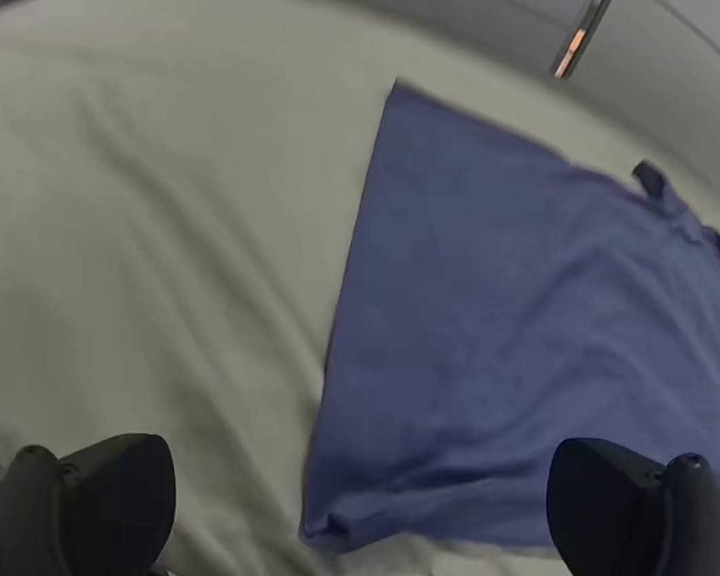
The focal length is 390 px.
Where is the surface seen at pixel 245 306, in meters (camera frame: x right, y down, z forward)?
(-0.055, 0.009, 0.181)

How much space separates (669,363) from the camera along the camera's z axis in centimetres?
26.2

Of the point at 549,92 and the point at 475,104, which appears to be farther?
the point at 549,92

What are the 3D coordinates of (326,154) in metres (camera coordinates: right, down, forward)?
(-0.024, -0.094, 0.262)

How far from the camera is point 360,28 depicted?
1.458ft

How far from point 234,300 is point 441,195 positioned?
0.172 metres

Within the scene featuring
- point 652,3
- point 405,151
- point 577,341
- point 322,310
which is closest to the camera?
point 322,310

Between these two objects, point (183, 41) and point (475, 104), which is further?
point (475, 104)

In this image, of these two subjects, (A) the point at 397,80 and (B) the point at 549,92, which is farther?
(B) the point at 549,92

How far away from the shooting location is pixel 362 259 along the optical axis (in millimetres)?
220

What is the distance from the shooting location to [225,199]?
0.698 feet

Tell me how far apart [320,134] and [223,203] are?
10.4 cm

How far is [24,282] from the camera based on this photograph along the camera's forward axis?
0.153m

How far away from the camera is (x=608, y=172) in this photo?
1.375 ft

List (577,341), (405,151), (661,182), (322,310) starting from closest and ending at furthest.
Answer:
(322,310)
(577,341)
(405,151)
(661,182)

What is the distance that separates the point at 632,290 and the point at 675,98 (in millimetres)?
1532

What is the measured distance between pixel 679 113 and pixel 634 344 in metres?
1.625

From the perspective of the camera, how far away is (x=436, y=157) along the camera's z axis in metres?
0.304

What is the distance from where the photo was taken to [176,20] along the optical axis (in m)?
0.331

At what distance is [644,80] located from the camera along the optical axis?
1.099 meters

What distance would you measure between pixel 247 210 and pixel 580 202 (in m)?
0.311

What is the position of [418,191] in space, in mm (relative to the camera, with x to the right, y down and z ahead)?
(42, -69, 271)

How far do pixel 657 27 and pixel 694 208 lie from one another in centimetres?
106.0
